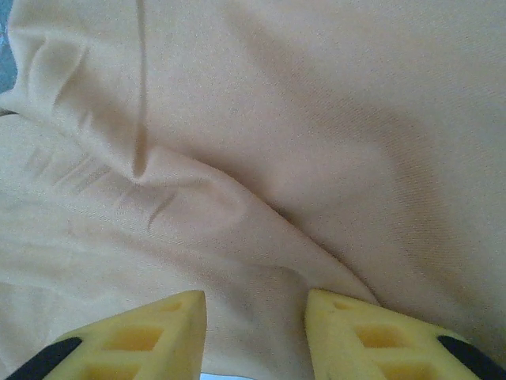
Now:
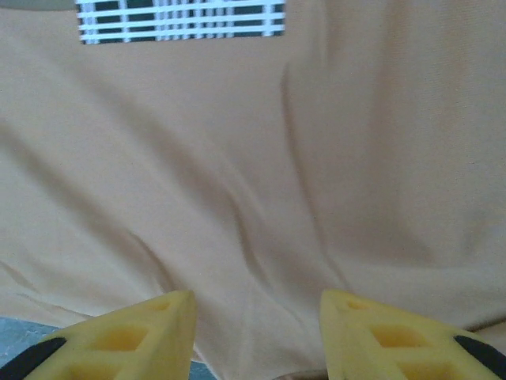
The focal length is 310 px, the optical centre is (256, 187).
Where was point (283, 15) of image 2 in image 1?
out of view
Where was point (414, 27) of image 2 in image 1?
out of view
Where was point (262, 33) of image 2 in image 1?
out of view
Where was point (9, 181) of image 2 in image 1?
out of view
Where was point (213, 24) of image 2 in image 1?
out of view
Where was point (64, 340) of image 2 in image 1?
on the gripper
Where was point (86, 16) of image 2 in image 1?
out of view
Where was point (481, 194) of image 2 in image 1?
out of view
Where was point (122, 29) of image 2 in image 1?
out of view
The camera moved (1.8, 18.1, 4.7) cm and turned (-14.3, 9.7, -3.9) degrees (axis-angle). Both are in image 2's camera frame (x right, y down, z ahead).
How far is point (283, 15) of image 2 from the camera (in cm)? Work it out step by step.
Match in image 1: out of view, so can't triangulate
Depth by eye ≈ 9.1 cm
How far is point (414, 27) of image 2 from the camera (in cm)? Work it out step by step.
Match in image 1: out of view, so can't triangulate
Depth by eye ≈ 8.2 cm
